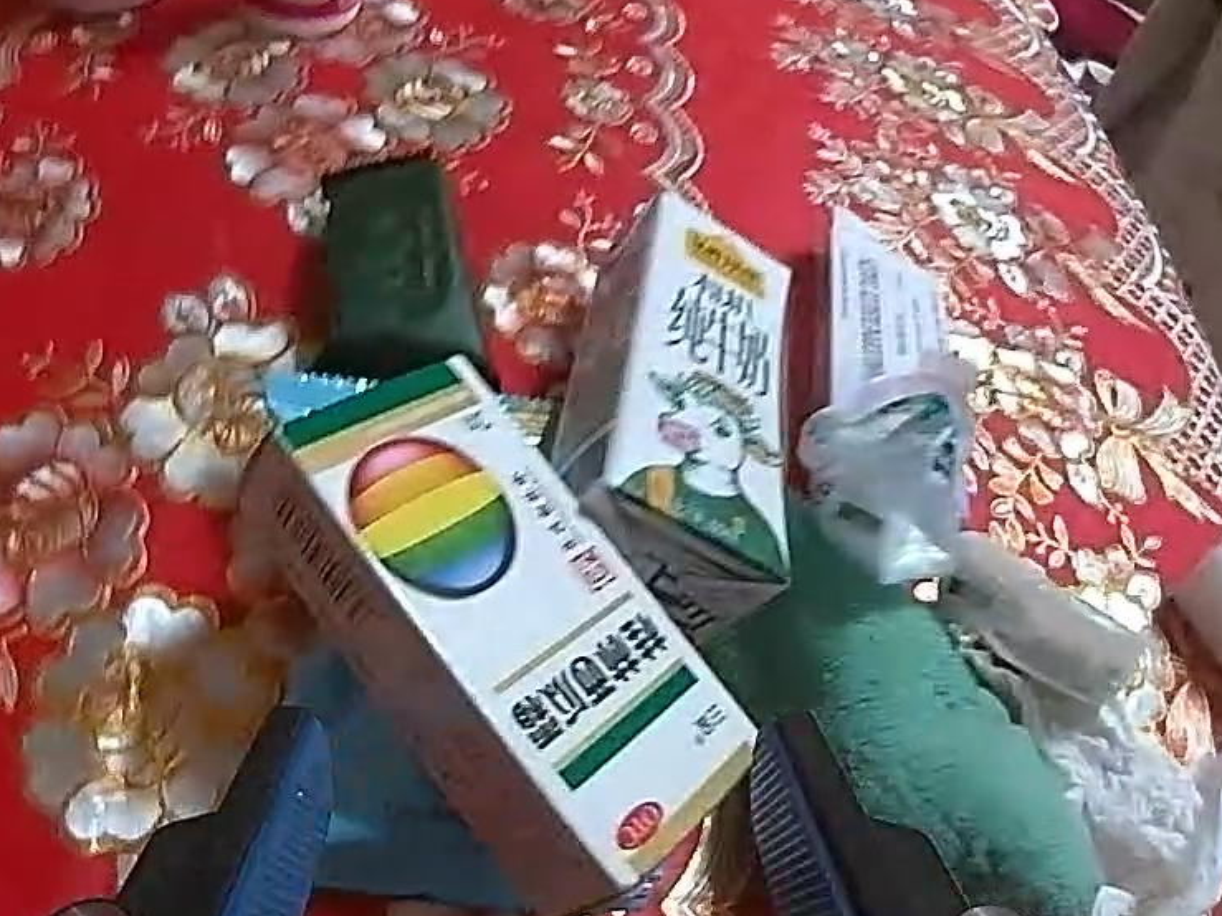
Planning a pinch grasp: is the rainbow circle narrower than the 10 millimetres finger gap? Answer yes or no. no
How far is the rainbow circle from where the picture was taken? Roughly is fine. roughly 185 millimetres
